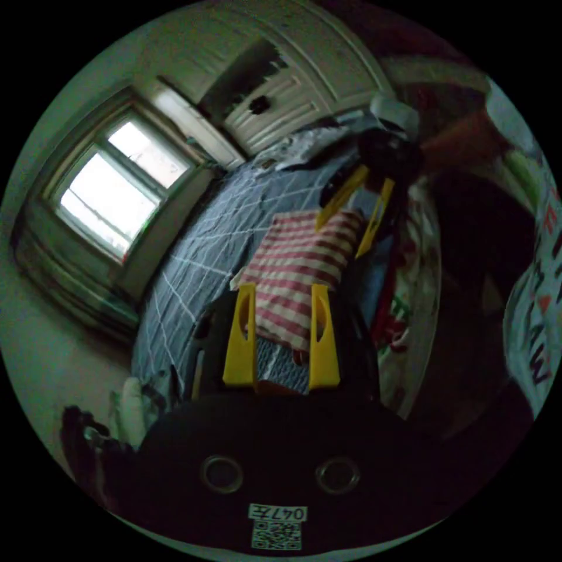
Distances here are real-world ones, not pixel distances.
### Say how far point (199, 171) is from point (317, 156). Tell me briefly.
Around 173.3 cm, point to point.

### Say how far point (318, 257) is from point (184, 244). Tell me briefly.
Around 133.1 cm, point to point.

### Say how far point (372, 325) is from point (412, 224). Tell me briefly.
Around 19.5 cm, point to point.

### Give the depth of point (317, 156) relative to the camera. Answer in a sentence.
That's 51.0 cm.

